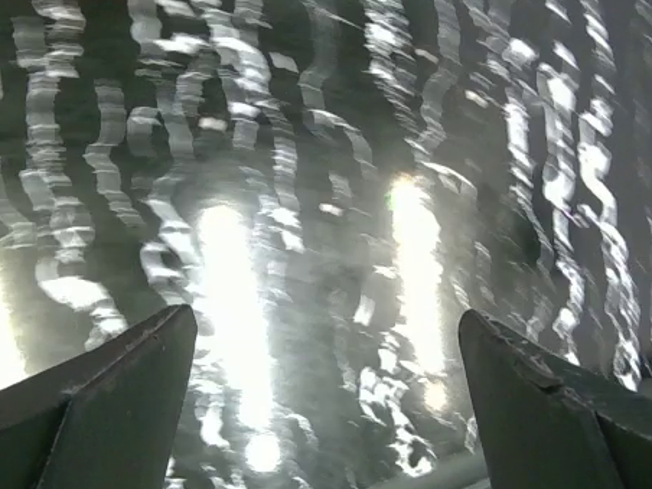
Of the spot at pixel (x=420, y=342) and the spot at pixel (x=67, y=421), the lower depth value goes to the spot at pixel (x=67, y=421).
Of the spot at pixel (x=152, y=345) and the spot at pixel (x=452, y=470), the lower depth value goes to the spot at pixel (x=152, y=345).
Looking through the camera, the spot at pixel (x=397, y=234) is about 38.3 cm away.
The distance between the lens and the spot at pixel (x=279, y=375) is 35.8 cm.
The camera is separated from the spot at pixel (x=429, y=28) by 38.3 cm.
